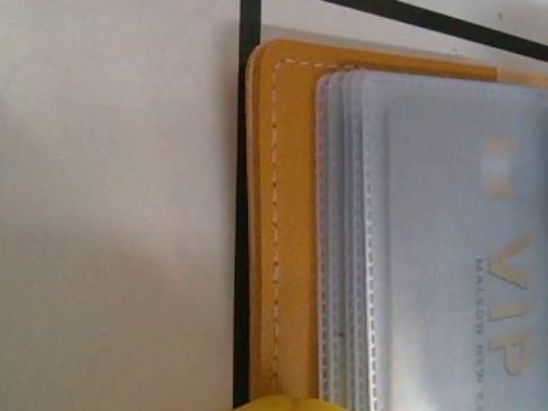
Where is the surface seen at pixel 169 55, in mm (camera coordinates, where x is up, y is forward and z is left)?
(22, 90, 16)

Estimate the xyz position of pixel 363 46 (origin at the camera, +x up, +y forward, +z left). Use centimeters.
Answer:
(2.9, 11.0, -1.6)

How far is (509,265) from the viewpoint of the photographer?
0.366 ft

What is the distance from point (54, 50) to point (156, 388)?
0.163ft

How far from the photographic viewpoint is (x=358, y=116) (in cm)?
9.2

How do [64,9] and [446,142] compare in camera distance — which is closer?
[64,9]

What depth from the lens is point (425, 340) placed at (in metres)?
0.099

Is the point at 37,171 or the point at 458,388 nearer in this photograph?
the point at 37,171

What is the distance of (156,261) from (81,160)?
0.018 meters

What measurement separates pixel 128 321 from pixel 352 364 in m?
0.035

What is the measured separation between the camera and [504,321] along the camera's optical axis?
0.111 meters

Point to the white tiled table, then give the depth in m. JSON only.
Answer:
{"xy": [22, 223], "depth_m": 0.078}

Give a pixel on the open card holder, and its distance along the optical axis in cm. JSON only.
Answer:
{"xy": [280, 223], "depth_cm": 9.3}

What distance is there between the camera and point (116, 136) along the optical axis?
0.085m

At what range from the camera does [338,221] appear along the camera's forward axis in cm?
9.4

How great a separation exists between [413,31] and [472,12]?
0.019 metres

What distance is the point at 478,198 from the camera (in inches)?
4.21

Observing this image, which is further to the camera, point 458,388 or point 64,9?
point 458,388

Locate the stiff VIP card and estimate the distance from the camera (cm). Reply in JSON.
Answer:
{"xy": [478, 299], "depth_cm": 10.7}

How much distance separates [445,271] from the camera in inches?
4.01
